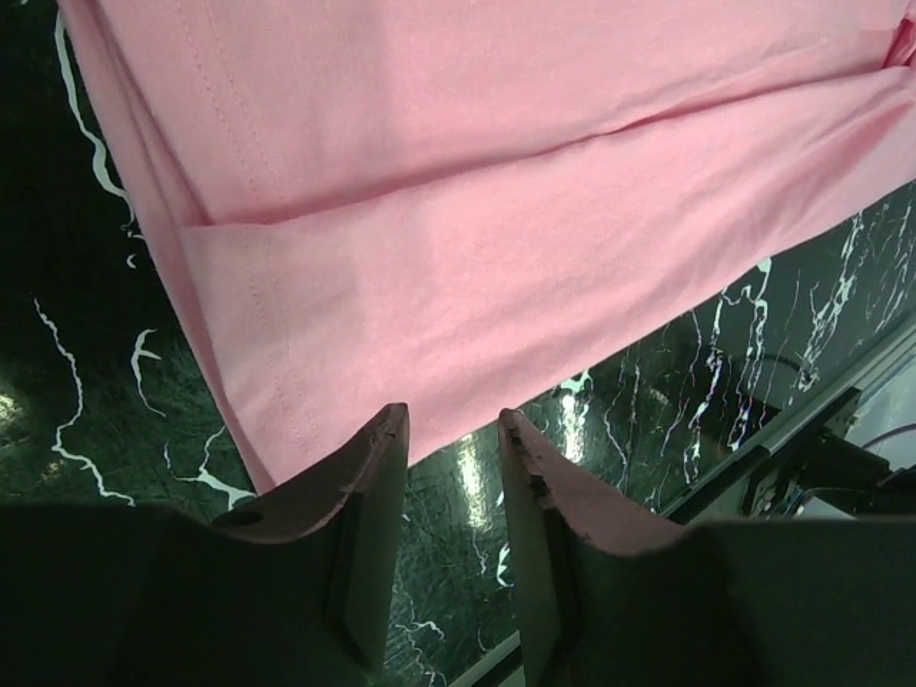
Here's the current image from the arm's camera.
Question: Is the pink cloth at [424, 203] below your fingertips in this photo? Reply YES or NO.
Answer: NO.

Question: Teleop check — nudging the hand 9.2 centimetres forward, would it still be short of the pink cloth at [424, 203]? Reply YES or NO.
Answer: NO.

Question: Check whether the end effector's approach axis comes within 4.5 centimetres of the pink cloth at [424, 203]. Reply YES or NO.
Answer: YES.

